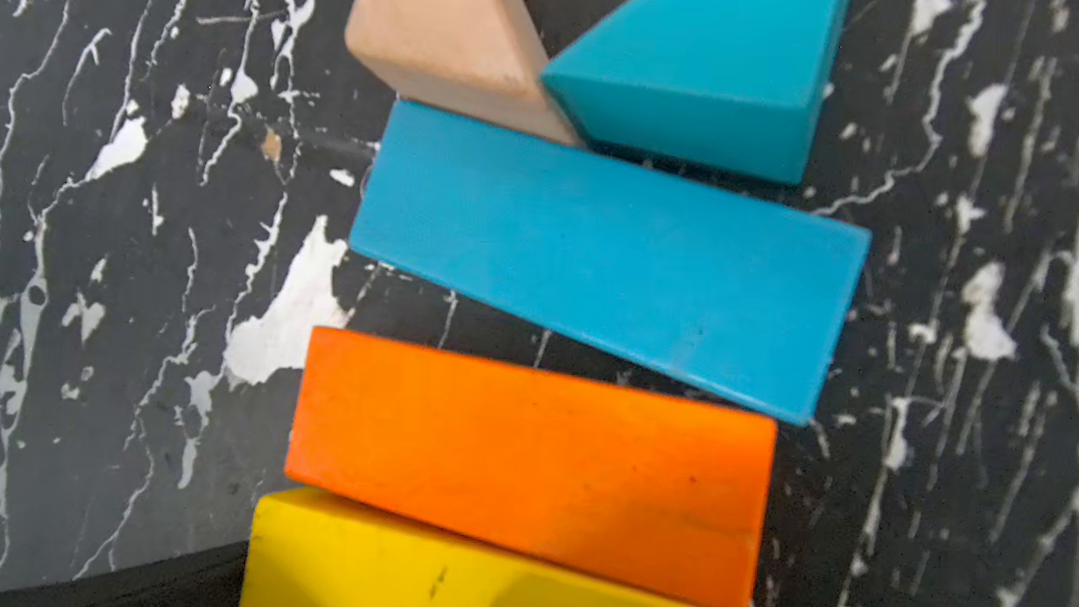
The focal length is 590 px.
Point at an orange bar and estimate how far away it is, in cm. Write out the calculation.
Location: (606, 479)
Endpoints: (294, 422), (763, 517)
Apparent span = sqrt((763 - 294)**2 + (517 - 422)**2) = 479 px
Physical span ~ 7.6 cm
Distance = focal length * physical span / apparent span = 590 * 7.6 / 479 = 9.4 cm
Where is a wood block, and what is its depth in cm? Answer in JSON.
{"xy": [367, 593], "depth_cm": 9.0}
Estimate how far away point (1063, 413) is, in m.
0.090
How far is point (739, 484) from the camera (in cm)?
8.1
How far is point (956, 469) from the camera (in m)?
0.093
